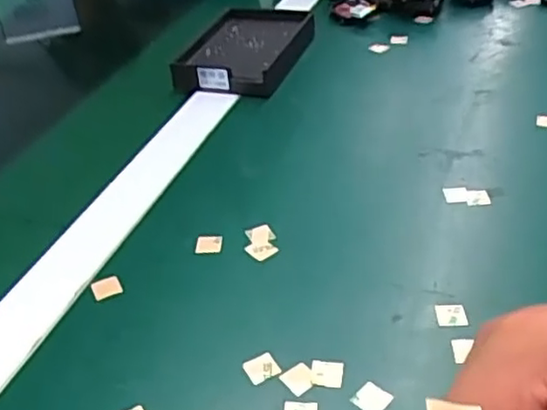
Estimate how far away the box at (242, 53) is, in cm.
59.8
